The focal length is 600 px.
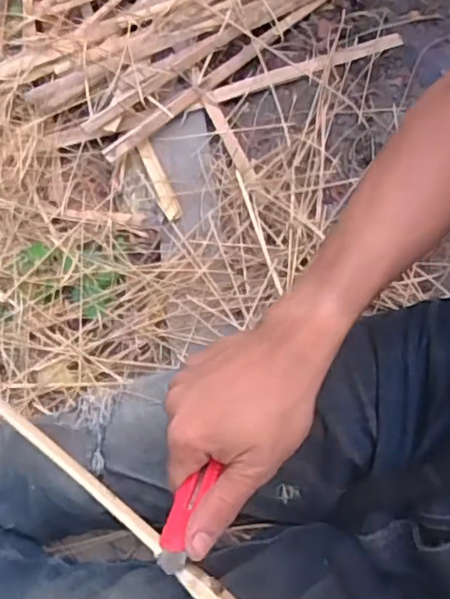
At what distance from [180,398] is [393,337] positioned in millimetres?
235

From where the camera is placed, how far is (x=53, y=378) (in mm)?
842

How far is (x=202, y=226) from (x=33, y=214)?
0.26m

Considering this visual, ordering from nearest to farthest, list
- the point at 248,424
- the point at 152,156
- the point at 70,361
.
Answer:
the point at 248,424 < the point at 70,361 < the point at 152,156

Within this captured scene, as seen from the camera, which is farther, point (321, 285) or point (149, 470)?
point (149, 470)

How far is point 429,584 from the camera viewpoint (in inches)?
17.30

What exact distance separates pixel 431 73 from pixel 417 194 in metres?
0.65

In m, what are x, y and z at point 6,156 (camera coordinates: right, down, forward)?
(-0.338, -0.225, 0.927)

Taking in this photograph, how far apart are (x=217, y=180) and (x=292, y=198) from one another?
0.12 meters

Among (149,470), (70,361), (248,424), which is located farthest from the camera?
(70,361)

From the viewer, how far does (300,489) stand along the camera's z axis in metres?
0.54

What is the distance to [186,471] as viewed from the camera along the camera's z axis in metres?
0.38

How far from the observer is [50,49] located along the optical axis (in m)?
0.96

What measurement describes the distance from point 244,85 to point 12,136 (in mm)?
376

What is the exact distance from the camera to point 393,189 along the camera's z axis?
0.39m

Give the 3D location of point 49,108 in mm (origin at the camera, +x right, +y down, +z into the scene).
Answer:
(-276, -304, 932)

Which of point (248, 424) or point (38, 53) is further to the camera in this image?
point (38, 53)

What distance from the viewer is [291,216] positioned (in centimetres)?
85.9

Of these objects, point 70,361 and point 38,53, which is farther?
point 38,53

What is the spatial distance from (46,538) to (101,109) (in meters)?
0.61

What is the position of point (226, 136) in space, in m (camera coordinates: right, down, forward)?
(0.003, -0.256, 0.916)

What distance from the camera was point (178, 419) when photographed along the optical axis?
14.74 inches

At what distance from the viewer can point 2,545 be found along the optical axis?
0.60 metres
